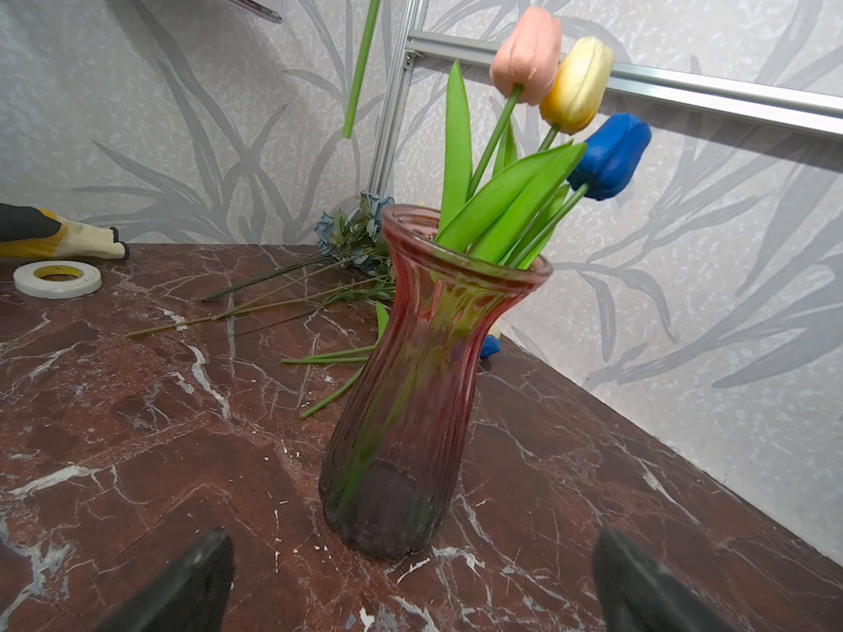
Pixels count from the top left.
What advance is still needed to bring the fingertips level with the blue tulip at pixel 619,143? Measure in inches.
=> 6.4 inches
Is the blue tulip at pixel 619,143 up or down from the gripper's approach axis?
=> up
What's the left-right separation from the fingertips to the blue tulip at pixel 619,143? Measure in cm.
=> right by 11.8 centimetres
